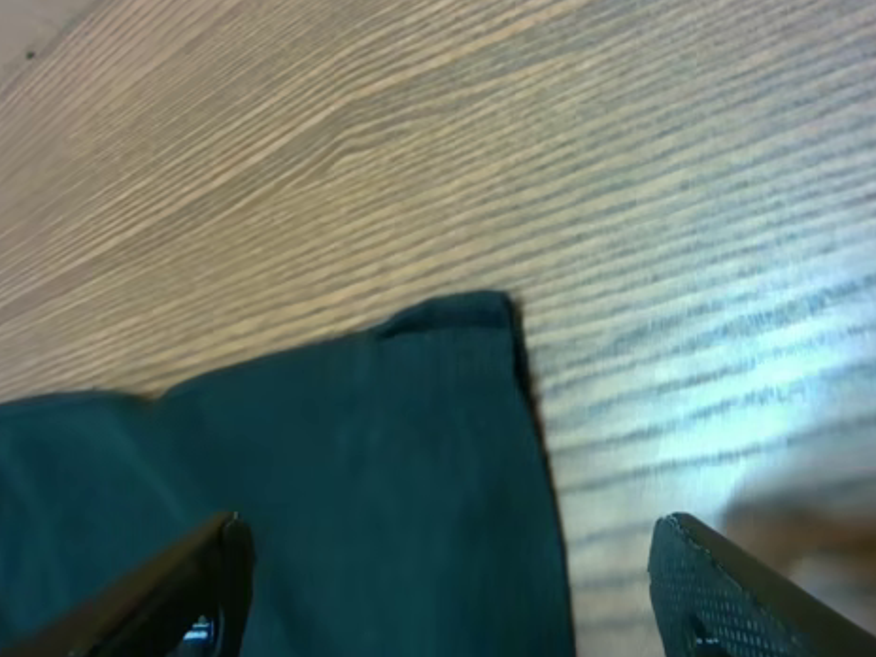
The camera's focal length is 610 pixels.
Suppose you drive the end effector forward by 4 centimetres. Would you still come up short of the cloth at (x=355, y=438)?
Yes

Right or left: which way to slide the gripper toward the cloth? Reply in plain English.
The answer is left.

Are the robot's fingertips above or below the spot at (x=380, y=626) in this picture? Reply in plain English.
The robot's fingertips appear above the spot at (x=380, y=626) in the picture.

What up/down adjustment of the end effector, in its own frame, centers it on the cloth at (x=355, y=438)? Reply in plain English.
It's 3.6 centimetres down in the gripper's frame.

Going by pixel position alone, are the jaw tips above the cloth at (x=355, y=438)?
No.

